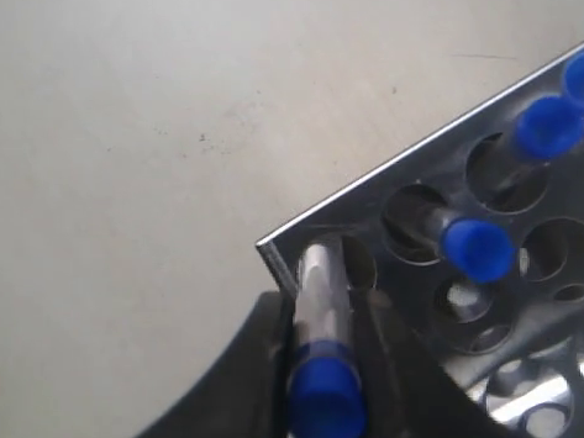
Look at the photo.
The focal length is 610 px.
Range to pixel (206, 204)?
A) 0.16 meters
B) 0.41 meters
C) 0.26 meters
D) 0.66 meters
C)
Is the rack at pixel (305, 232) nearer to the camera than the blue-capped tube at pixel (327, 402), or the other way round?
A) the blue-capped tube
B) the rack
A)
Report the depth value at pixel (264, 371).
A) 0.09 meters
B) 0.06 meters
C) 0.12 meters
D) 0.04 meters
A)
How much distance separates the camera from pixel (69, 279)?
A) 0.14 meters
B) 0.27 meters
B)
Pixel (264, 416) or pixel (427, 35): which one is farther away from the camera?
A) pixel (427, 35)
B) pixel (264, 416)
A)
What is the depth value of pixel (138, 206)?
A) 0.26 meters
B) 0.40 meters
A)
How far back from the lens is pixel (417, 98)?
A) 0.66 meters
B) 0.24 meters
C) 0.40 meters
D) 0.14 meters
B)
